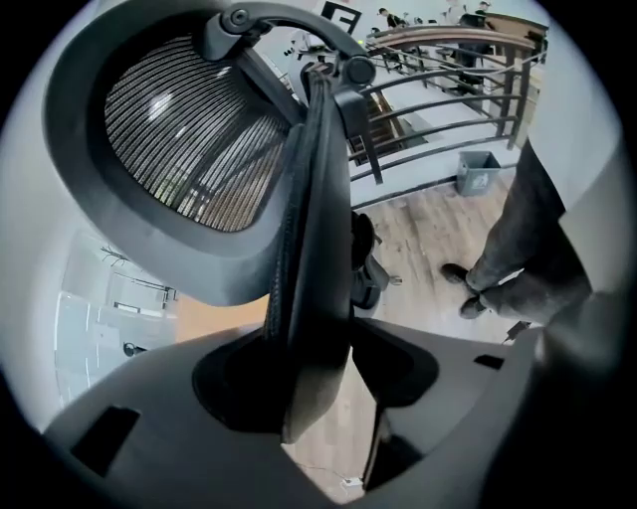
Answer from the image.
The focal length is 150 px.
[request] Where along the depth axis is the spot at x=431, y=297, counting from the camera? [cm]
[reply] 77.2
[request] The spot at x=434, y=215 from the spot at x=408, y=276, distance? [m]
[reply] 0.495
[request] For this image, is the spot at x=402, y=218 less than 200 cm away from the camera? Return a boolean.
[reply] True
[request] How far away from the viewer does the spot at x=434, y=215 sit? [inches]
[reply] 35.6
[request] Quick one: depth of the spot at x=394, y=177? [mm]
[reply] 1032
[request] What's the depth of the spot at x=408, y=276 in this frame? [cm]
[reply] 88.6
